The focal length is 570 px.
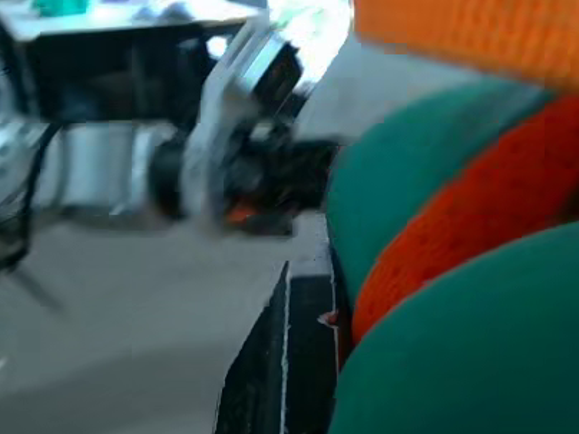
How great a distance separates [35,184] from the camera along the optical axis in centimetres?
31.1

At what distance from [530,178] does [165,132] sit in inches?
11.25

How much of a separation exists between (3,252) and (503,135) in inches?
12.66

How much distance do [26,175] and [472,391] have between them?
304 millimetres

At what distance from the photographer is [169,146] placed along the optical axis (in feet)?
1.03

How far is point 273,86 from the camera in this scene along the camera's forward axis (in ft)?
1.01

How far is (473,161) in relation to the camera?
0.204 ft

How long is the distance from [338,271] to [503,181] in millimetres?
28

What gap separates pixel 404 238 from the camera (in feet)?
0.21

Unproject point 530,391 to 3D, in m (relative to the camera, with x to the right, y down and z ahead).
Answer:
(0.021, 0.016, 0.050)

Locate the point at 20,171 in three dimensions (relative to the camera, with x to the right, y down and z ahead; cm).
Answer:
(-14.5, -2.5, 30.7)

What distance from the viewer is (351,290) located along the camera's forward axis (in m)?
0.07

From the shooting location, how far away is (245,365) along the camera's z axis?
0.243 ft

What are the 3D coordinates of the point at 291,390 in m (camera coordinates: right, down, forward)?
(0.000, 0.019, 0.063)

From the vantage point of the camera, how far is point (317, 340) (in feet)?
0.22

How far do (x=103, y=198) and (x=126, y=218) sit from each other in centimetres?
1.7

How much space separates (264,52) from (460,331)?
26.8cm

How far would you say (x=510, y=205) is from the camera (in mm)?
60
